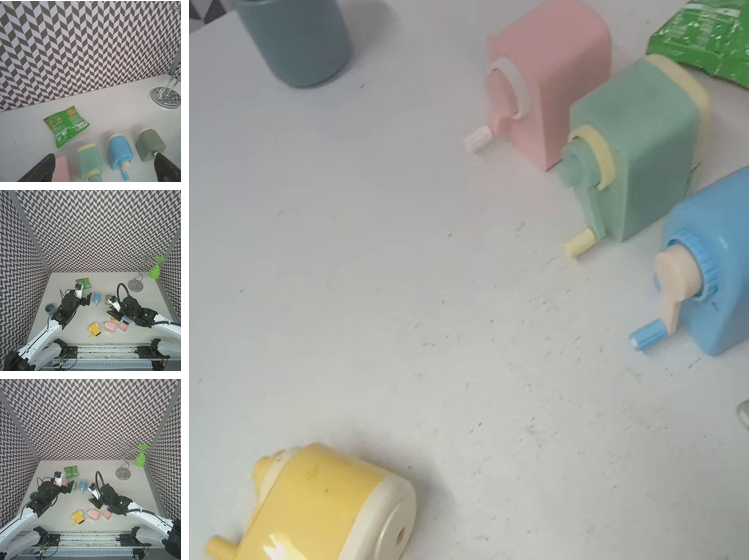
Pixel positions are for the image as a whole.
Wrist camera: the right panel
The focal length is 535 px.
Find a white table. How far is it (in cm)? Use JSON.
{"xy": [505, 317], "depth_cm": 33.1}
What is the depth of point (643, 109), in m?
0.286
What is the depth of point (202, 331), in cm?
35.6
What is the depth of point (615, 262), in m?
0.337
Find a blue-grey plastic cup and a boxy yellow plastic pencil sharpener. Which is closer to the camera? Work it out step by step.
Blue-grey plastic cup: at (288, 17), depth ≈ 41.2 cm
Boxy yellow plastic pencil sharpener: at (313, 548), depth ≈ 24.2 cm
Depths: 24.2 < 41.2
Answer: boxy yellow plastic pencil sharpener
